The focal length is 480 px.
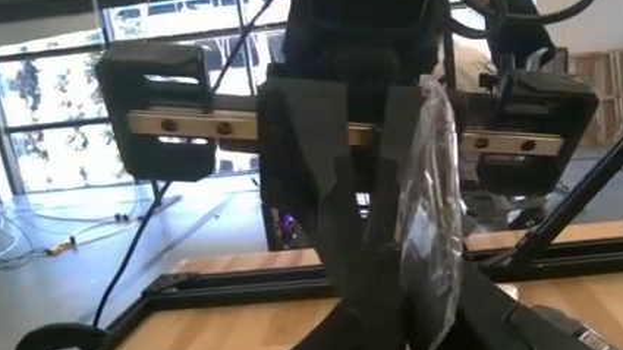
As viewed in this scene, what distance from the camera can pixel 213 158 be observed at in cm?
20.8

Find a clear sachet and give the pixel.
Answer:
(427, 227)

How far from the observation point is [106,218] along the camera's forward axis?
4.49 m

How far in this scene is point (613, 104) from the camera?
3720 mm

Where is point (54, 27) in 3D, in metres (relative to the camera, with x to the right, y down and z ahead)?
(-2.271, -1.327, 4.577)

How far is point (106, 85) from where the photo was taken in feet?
0.58

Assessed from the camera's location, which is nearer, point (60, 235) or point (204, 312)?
point (204, 312)

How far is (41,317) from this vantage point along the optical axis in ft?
9.38

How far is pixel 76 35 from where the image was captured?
4561 mm

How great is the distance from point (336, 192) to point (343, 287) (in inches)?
1.22

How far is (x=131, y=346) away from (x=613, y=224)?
0.71 meters

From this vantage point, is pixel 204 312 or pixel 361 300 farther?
pixel 204 312

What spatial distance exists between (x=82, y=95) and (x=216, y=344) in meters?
4.61

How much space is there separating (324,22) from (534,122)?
0.09 metres

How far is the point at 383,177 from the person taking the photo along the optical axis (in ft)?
0.49

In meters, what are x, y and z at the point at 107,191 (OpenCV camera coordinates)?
(-1.915, 0.155, 4.807)

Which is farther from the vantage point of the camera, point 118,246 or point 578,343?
point 118,246

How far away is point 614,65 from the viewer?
3658 millimetres
